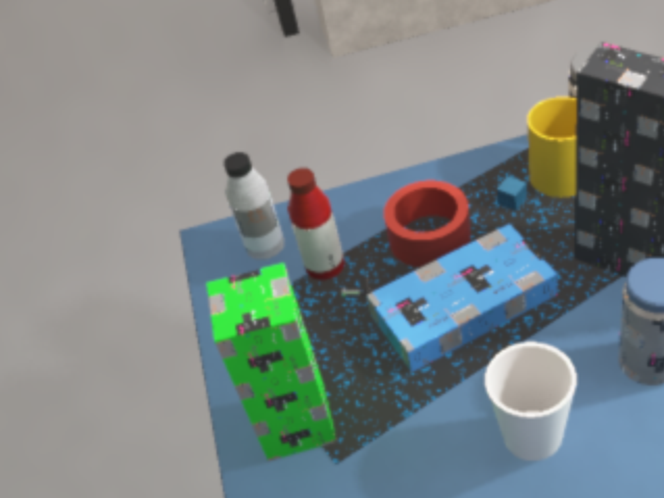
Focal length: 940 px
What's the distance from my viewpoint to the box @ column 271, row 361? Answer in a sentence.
I'd say 862 mm.
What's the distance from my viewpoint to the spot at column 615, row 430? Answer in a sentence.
I'd say 919 mm.
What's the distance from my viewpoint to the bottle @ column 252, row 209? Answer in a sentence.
I'd say 1116 mm.
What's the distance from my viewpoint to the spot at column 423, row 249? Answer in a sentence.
I'd say 1091 mm.
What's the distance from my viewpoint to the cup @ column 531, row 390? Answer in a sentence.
I'd say 929 mm.
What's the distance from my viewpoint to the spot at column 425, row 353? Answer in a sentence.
I'd say 1003 mm.
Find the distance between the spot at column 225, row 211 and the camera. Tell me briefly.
About 2679 mm from the camera.
